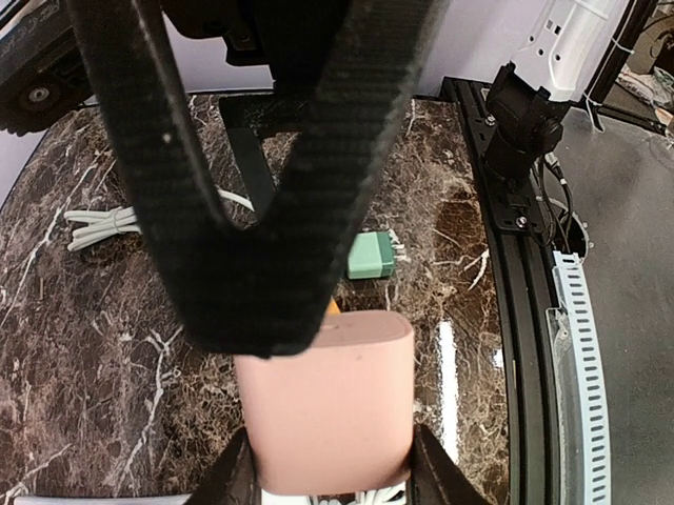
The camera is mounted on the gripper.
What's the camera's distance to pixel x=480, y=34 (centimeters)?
approximately 47.1 centimeters
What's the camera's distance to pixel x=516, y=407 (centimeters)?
approximately 29.3 centimeters
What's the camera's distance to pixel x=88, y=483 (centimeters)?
approximately 24.6 centimeters
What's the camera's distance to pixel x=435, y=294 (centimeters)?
approximately 35.0 centimeters
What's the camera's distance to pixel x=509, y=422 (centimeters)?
approximately 28.4 centimeters
